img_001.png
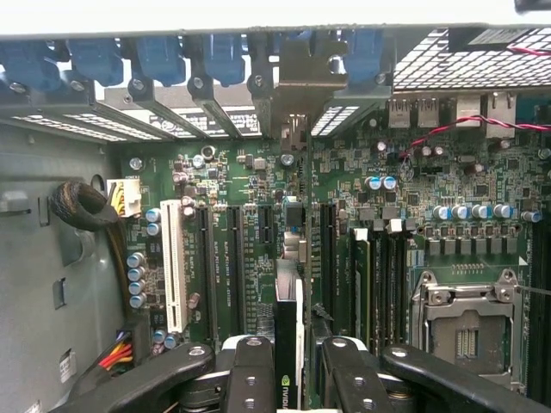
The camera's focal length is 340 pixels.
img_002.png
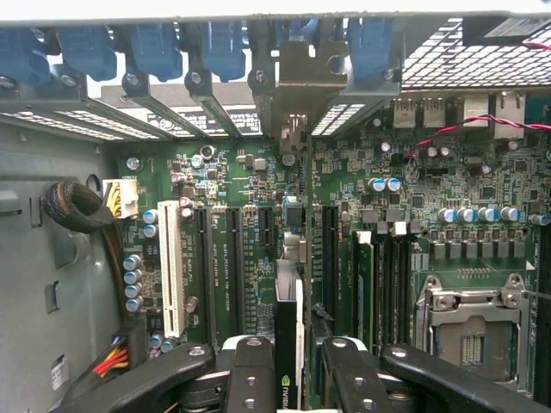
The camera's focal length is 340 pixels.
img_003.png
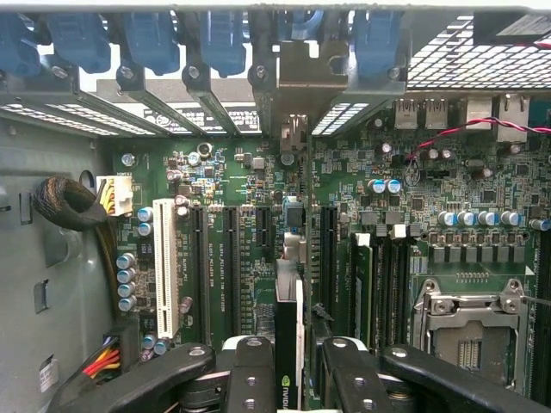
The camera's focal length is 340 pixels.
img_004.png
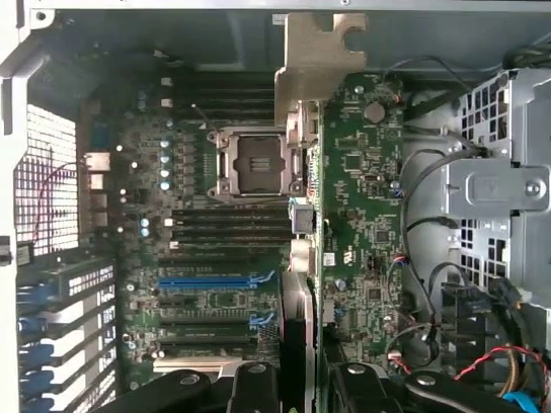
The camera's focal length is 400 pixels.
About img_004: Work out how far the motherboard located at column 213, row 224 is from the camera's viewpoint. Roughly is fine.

Its depth is about 0.39 m.

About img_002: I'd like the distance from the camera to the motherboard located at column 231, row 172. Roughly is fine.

Its depth is about 0.22 m.

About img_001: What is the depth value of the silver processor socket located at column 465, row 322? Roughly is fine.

Looks like 0.23 m.

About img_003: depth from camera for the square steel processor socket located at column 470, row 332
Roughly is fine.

It's about 0.22 m away.

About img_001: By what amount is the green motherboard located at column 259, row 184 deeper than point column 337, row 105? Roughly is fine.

0.10 m farther.

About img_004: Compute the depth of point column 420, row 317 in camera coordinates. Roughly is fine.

It's 0.40 m away.

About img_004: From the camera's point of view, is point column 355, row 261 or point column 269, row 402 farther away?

Point column 355, row 261, I'd say.

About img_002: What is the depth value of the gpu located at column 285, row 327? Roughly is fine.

0.12 m from the camera.

